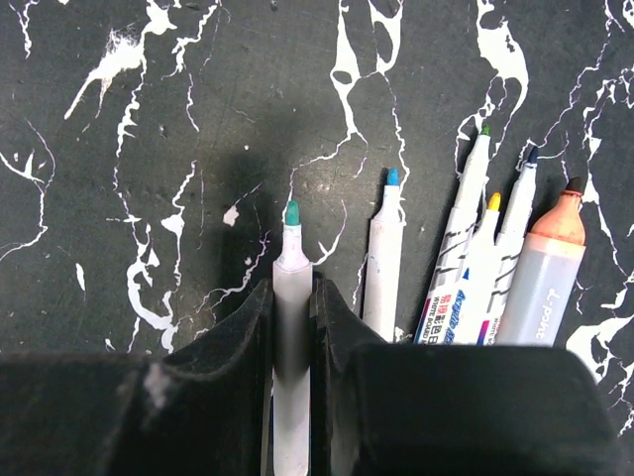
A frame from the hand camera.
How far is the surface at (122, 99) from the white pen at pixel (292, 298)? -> 9.1 centimeters
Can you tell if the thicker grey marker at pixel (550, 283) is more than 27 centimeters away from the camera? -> No
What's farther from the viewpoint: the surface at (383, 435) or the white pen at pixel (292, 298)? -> The white pen at pixel (292, 298)
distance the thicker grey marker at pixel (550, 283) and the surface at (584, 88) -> 8.0 centimeters
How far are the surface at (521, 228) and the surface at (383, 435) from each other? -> 13.9 centimeters
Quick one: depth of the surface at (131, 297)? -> 14.6 centimeters
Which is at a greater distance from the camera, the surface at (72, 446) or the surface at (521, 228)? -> The surface at (521, 228)
